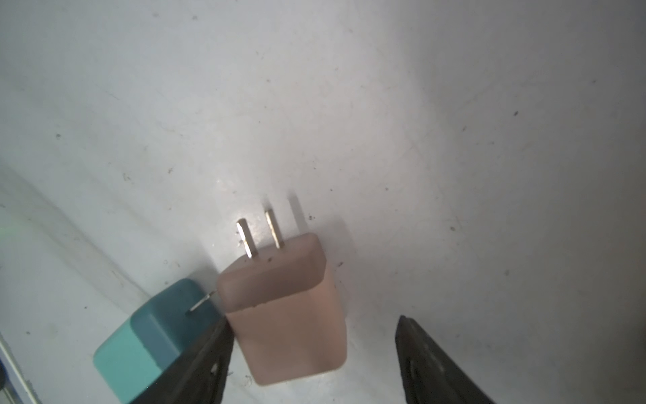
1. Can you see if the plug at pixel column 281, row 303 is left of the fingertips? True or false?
true
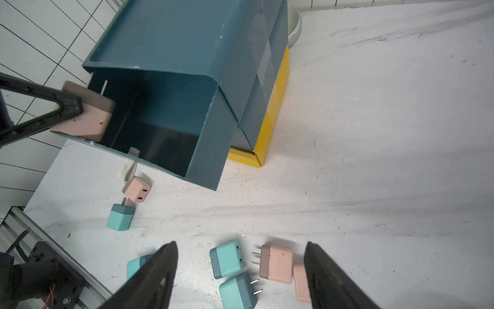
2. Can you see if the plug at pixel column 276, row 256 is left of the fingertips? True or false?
false
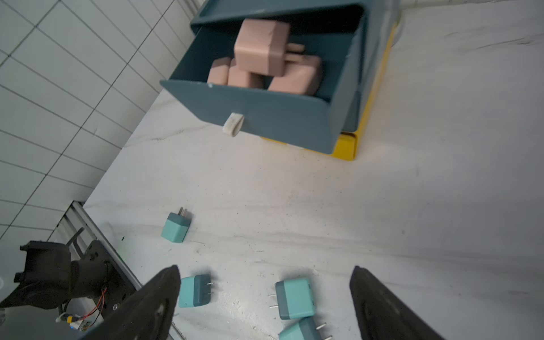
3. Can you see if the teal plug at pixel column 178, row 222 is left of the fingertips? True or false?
true
